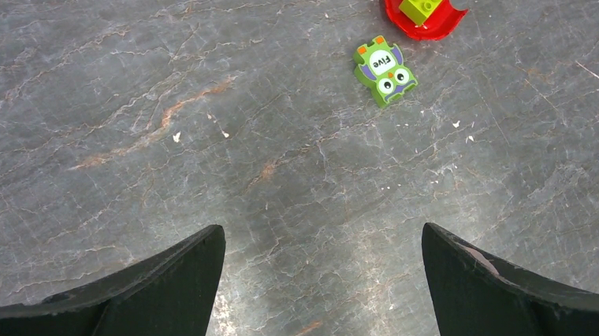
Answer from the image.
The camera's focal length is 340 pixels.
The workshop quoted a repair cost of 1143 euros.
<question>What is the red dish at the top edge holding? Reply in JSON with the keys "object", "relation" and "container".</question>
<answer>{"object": "yellow-green block", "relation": "in", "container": "red dish"}</answer>
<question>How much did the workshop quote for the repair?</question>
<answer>The workshop quoted 1143 euros for the repair.</answer>
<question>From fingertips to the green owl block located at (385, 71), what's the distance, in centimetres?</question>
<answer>27.8</answer>
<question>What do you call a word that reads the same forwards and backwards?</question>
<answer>A palindrome</answer>
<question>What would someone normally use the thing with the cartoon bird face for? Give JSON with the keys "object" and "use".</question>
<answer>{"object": "owl toy block", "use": "children's play"}</answer>
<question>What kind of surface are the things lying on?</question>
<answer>They are on a dark grey, marble-like surface with pale and rusty brown veins.</answer>
